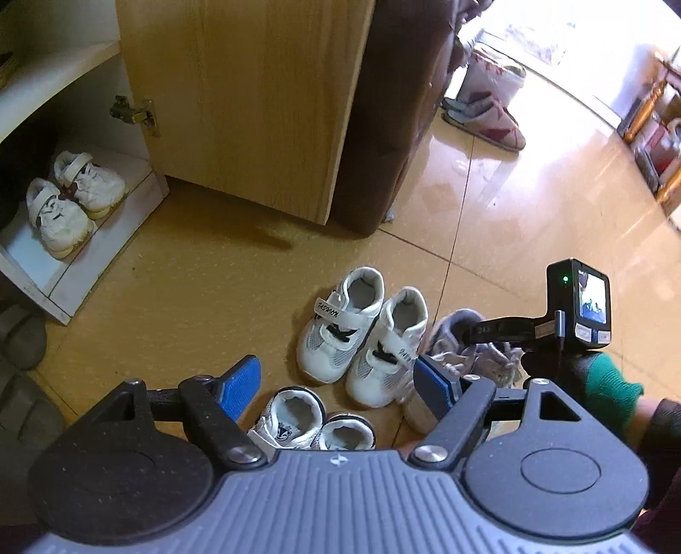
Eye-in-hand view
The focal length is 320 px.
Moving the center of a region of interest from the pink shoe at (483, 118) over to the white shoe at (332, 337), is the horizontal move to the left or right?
Left
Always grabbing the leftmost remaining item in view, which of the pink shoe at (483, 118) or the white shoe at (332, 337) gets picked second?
The pink shoe
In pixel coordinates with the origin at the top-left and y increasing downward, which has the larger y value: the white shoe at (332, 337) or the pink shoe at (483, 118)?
The white shoe
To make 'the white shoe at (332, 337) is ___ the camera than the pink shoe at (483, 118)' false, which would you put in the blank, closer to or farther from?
Farther from
